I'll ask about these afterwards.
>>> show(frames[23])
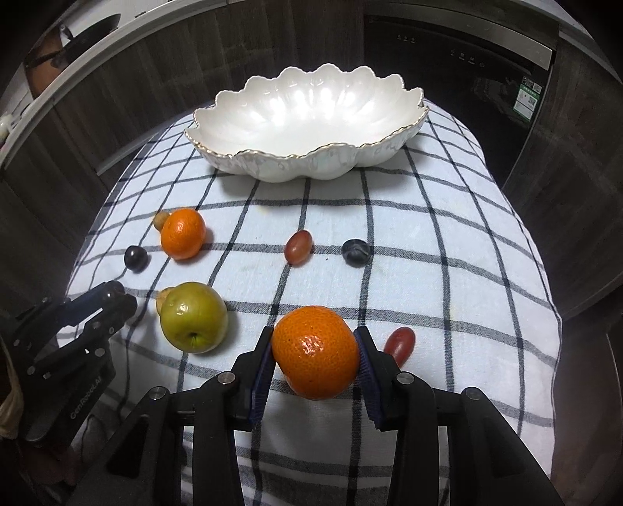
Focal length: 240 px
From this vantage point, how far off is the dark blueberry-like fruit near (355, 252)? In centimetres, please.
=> It's roughly 17.6 centimeters from the lens.
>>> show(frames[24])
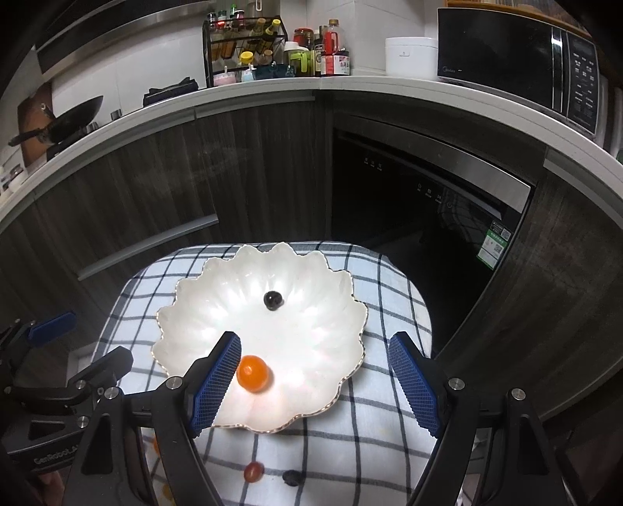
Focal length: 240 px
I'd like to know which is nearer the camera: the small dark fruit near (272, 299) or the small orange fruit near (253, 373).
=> The closer one is the small orange fruit.
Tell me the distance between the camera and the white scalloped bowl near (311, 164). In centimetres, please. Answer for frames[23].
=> Looks like 17.6 centimeters.
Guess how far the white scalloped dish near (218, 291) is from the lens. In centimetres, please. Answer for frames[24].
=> Around 37.0 centimeters.
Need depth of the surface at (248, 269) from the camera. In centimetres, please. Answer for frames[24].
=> The depth is 38.7 centimeters.
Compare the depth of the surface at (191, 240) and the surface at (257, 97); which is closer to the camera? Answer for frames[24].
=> Going with the surface at (257, 97).
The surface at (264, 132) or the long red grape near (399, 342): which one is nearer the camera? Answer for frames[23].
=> Looks like the long red grape near (399, 342).
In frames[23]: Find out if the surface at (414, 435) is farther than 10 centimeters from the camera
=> no
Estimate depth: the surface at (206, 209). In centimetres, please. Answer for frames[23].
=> Estimated at 23.4 centimeters.
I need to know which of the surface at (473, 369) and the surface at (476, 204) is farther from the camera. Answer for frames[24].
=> The surface at (473, 369) is the farther one.
